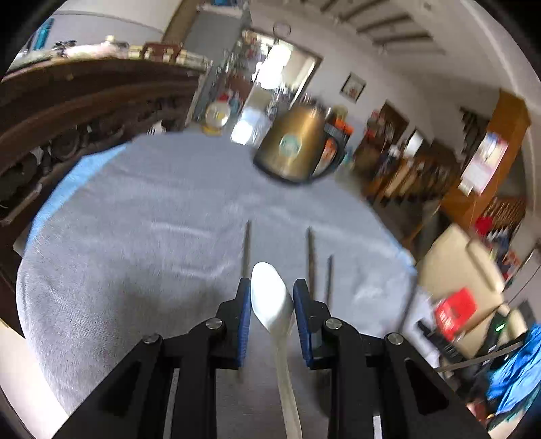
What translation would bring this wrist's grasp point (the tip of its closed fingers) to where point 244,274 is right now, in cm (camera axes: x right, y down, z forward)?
(-3.2, 1.8, 12.5)

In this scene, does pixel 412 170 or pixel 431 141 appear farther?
pixel 431 141

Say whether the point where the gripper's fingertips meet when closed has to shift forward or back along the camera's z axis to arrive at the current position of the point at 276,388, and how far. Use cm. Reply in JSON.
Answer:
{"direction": "forward", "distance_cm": 3.2}

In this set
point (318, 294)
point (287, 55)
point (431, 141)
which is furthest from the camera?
point (431, 141)

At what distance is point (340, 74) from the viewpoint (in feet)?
10.999

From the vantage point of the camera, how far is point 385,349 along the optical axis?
2.37 inches

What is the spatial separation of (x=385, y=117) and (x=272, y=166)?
202.48 inches

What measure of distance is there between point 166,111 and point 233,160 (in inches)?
13.69

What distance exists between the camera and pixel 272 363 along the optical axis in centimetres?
18.3

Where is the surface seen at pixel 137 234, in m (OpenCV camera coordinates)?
(-0.163, 0.003, 0.218)

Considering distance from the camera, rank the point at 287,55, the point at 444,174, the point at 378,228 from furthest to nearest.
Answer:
the point at 287,55, the point at 444,174, the point at 378,228

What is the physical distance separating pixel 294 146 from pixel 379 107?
4.992 m

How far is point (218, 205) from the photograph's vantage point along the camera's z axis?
0.334 meters

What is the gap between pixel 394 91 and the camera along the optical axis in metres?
3.427

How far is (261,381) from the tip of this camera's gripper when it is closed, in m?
0.115

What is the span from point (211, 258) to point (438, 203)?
245.0 centimetres

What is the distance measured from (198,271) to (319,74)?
4.797m

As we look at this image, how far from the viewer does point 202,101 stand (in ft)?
7.368

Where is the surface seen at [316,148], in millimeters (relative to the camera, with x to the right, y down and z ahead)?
(117, -211, 486)

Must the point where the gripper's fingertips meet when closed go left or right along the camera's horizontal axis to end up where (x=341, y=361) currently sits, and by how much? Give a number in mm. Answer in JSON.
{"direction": "right", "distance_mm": 24}

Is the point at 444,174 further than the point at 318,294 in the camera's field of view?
Yes

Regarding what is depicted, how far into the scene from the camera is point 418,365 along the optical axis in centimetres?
4.7

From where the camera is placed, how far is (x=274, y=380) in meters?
0.168

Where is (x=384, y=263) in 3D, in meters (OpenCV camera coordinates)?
(0.279, 0.078, 0.449)

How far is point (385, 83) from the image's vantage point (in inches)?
130.95

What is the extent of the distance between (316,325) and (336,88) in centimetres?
494.9

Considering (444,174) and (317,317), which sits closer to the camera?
(317,317)
